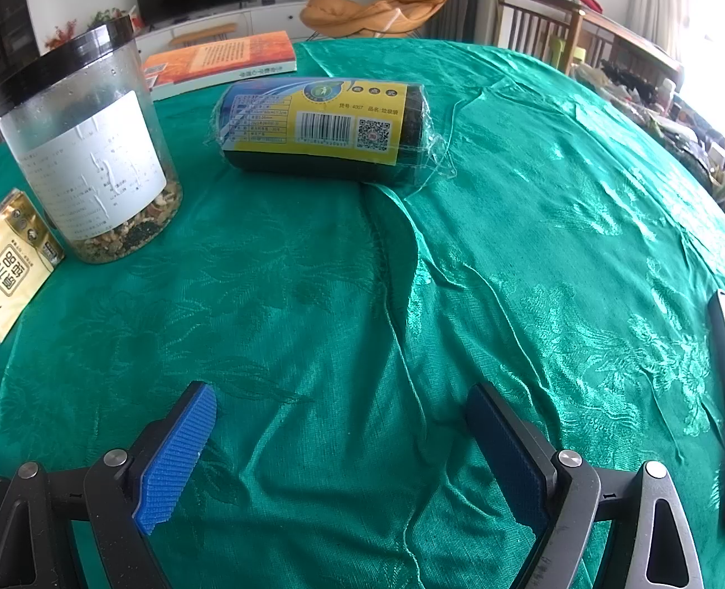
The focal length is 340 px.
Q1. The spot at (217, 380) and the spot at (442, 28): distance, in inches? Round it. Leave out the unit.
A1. 106

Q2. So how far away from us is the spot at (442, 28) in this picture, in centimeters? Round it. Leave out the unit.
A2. 187

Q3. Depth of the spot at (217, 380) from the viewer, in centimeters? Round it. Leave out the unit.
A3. 12

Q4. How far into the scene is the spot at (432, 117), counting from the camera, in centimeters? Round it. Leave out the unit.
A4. 25

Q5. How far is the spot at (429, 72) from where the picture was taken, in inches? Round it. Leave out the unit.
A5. 13

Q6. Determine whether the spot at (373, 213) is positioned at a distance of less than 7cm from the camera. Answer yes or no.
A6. no

